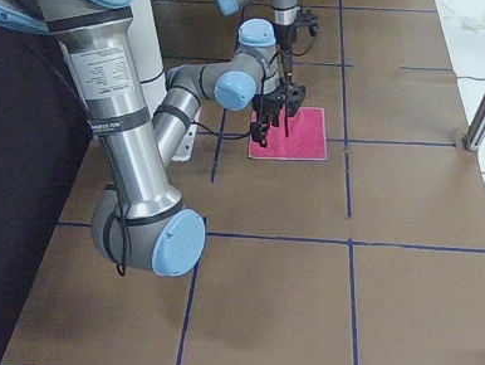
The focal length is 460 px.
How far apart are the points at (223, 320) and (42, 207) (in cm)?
68.3
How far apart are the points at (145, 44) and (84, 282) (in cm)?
62.3
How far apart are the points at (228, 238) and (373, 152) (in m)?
0.55
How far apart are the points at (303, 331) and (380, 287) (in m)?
0.23
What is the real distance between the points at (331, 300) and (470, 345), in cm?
33.3
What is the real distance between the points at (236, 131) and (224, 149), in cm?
9.0
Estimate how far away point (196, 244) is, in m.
0.81
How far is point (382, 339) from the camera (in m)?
1.08
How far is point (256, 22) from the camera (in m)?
0.97
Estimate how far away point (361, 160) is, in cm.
141.8
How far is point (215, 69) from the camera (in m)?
0.96
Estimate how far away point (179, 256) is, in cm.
77.5
